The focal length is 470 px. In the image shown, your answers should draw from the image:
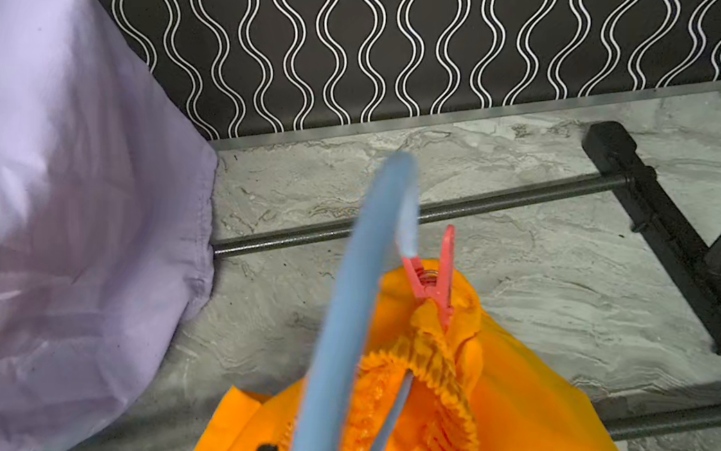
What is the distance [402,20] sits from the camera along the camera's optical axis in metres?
0.48

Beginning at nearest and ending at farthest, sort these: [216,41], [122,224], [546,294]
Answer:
[122,224], [546,294], [216,41]

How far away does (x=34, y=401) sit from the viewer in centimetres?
25.9

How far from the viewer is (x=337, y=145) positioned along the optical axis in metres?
0.53

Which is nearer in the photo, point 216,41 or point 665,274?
point 665,274

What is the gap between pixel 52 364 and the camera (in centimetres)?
27.0

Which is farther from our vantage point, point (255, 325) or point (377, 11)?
point (377, 11)

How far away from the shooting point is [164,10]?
0.43 m

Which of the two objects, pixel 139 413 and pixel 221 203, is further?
pixel 221 203

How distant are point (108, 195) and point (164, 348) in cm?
14.7

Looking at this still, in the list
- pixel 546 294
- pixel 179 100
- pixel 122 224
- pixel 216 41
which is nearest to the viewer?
pixel 122 224

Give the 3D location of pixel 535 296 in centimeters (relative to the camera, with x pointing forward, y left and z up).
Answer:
(41.7, -14.1, -5.4)

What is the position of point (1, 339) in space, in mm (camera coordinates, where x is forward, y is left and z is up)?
(221, 189, -56)

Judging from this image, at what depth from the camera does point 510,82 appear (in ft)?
1.81

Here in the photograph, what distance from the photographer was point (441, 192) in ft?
1.59

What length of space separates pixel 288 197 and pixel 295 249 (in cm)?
6.4

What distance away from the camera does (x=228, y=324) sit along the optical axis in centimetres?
40.6

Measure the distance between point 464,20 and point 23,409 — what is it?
0.48 metres

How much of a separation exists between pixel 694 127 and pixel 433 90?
0.26 m

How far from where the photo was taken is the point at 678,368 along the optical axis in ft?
1.25

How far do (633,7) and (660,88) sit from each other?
0.11m

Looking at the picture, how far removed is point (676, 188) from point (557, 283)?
0.15 m

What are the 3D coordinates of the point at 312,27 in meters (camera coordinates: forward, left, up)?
(0.467, 0.052, 0.190)
